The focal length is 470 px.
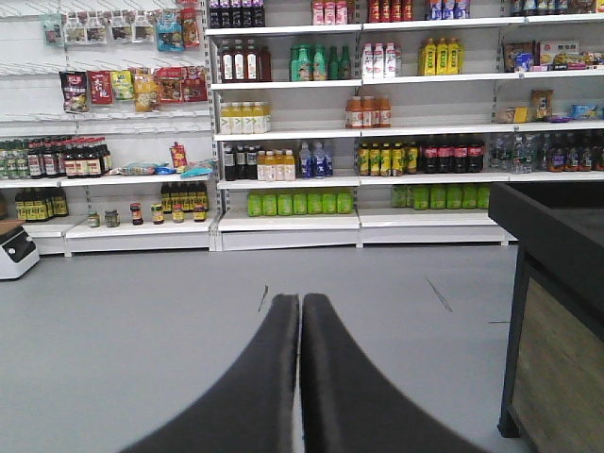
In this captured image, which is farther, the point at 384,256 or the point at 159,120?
the point at 159,120

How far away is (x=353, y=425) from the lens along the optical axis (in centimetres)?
6.4

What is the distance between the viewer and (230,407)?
0.069m

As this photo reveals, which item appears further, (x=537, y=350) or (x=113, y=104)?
(x=113, y=104)

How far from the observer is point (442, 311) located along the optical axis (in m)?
2.076

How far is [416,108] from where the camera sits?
117.83 inches

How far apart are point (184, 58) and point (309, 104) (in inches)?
33.00

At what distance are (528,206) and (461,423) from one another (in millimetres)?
743

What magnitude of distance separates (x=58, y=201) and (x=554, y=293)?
3028 mm

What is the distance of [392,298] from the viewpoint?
7.249ft

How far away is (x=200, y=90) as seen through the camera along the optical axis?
2981 mm

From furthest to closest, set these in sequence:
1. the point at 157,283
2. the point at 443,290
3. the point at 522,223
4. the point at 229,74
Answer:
the point at 229,74
the point at 157,283
the point at 443,290
the point at 522,223

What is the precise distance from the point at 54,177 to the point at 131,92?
0.712 m

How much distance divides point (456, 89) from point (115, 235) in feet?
7.555

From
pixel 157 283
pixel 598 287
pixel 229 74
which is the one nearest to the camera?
pixel 598 287

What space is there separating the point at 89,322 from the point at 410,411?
226.7 centimetres

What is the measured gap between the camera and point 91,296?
2.338 meters

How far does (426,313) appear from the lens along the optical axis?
207.1 centimetres

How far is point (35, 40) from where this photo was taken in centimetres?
292.8

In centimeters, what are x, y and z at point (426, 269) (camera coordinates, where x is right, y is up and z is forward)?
(69.5, -30.6, 254.0)

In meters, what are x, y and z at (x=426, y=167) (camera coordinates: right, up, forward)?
(0.804, 0.288, 2.934)

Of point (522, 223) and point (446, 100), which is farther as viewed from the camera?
point (446, 100)

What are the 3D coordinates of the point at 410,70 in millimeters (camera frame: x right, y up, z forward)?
(703, 901, 2942)
